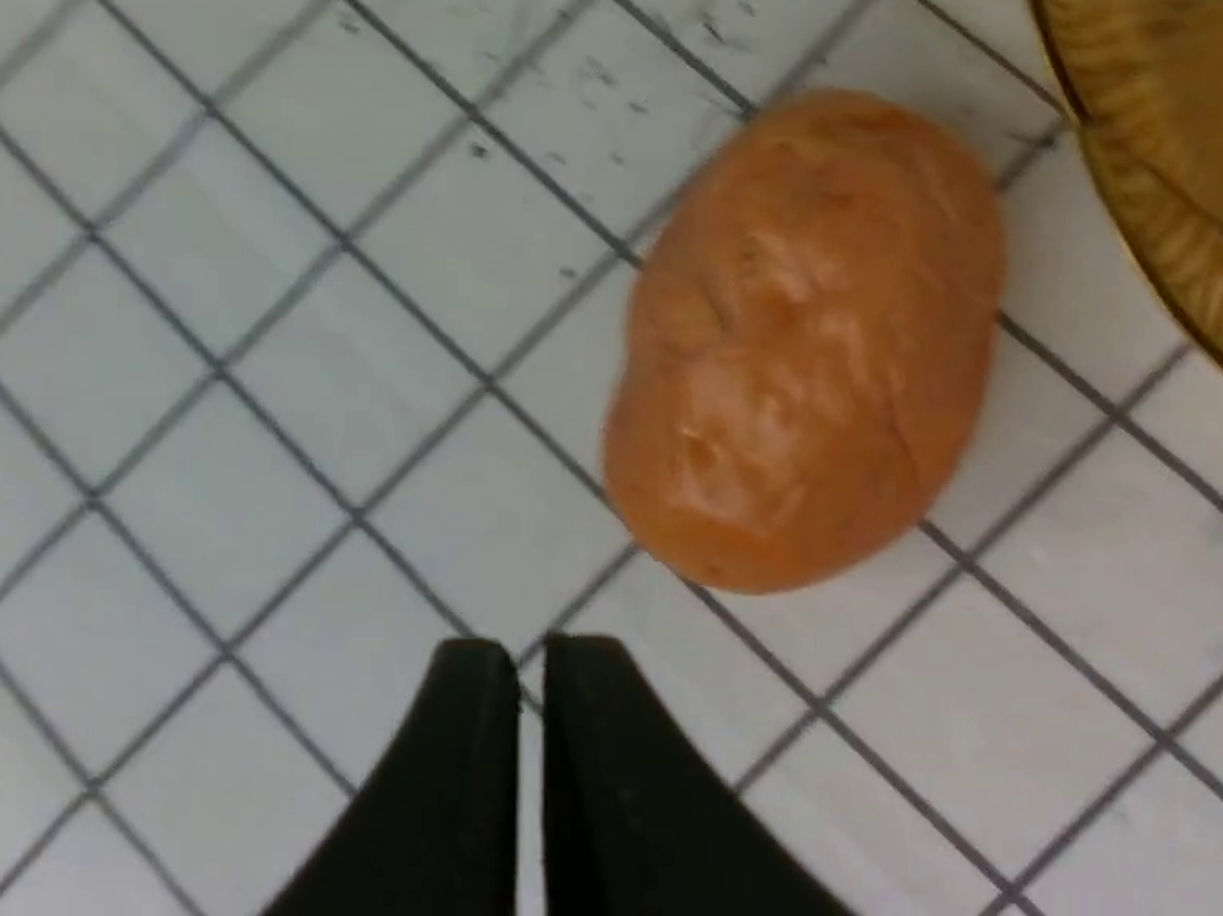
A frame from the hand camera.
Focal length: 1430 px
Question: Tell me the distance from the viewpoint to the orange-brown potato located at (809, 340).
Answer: In camera coordinates, the orange-brown potato located at (809, 340) has a depth of 23.6 cm.

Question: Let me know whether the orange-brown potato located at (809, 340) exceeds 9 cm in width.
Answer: no

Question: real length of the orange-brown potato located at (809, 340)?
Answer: At its longest, the orange-brown potato located at (809, 340) measures roughly 9.1 cm.

